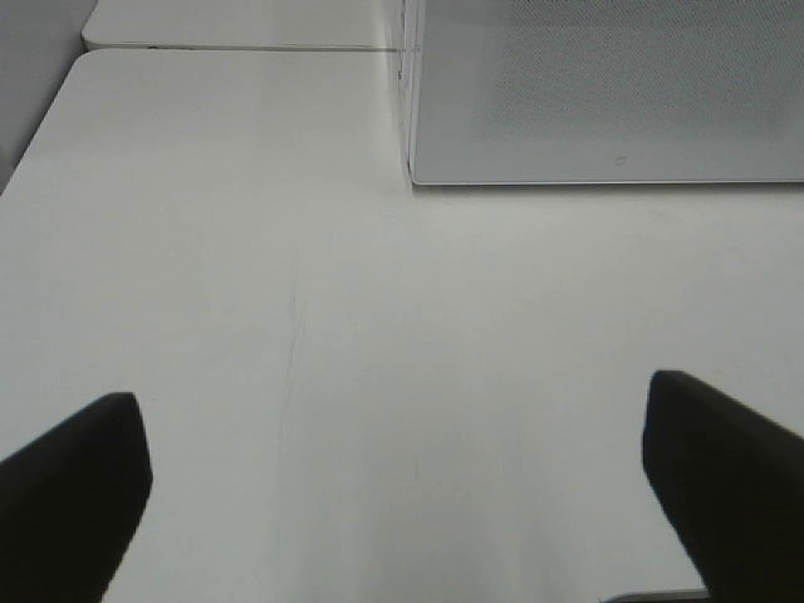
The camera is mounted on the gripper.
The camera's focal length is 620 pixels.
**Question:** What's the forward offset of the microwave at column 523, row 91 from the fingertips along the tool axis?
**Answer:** 39.5cm

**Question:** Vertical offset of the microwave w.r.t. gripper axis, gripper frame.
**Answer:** up: 3.4cm

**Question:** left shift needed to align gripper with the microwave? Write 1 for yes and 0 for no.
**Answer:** 0

